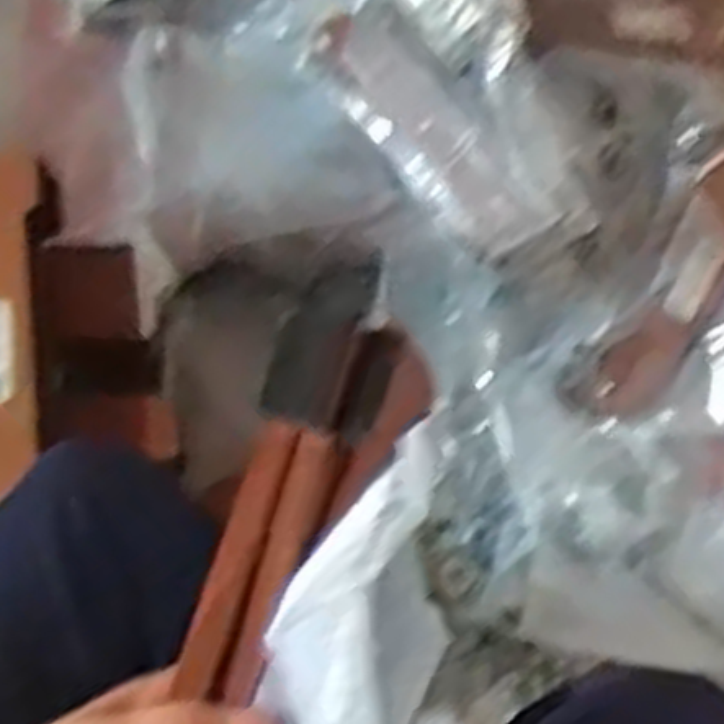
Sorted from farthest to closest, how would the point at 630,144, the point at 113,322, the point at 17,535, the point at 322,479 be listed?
the point at 630,144 > the point at 113,322 > the point at 17,535 > the point at 322,479

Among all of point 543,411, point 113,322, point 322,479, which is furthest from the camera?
point 543,411

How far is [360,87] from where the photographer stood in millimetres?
1219

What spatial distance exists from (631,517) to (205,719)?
2.233 ft

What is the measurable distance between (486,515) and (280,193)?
33.5 cm

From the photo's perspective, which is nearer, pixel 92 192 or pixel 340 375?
pixel 340 375

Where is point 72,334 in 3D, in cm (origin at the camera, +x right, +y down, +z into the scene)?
(-22.2, -2.1, 100.5)

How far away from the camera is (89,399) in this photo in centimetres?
103.1

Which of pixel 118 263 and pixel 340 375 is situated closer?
pixel 340 375

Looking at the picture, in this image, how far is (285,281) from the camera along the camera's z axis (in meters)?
1.179

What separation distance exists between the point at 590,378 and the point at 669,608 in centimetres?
20.0

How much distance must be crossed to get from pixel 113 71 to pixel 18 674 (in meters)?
0.712

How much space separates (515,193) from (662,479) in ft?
0.881

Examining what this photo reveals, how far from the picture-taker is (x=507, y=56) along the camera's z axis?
112.4cm

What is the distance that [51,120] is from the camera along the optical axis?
120.9 cm

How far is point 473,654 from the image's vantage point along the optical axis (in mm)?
1055

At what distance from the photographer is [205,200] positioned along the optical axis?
3.577 ft

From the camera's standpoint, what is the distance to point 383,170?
1164 millimetres

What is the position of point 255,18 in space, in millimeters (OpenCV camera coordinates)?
(-97, -311, 1215)

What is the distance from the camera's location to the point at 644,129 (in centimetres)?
122.3

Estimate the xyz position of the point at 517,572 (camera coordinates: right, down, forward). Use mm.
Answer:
(128, 174, 1067)

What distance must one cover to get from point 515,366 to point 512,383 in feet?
0.053
